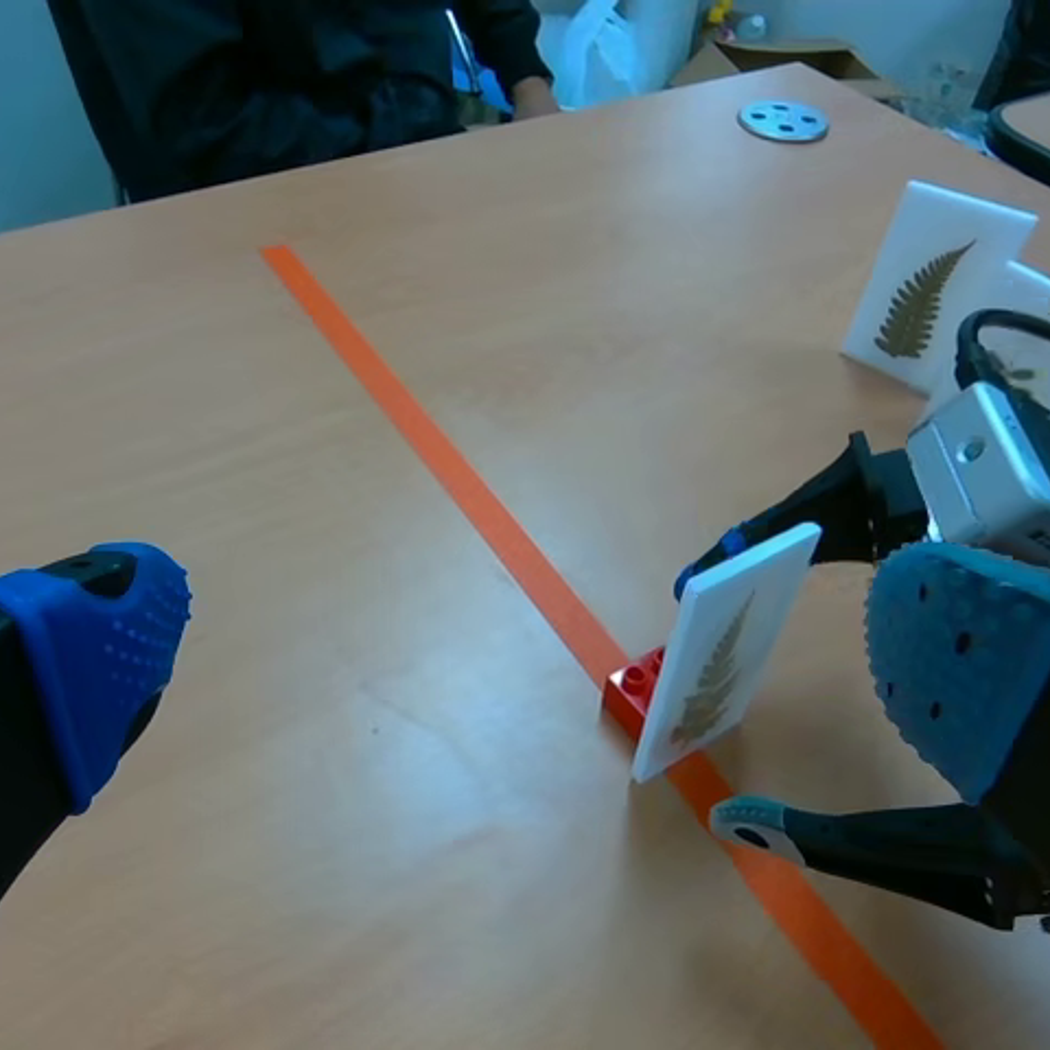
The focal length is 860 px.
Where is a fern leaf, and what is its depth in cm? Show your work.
Position in the image: (913, 316)
Endpoints: (894, 355), (940, 253)
Span in pixels = sqrt((940 - 894)^2 + (355 - 253)^2) = 112 px
Real span: about 6.0 cm
Distance from the camera = focal length * real span / span in pixels = 860 * 6.0 / 112 = 46.1 cm
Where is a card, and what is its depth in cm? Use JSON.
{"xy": [738, 602], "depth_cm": 27.1}
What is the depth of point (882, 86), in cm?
180.0
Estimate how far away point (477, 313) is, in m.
0.519
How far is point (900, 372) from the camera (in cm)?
50.0
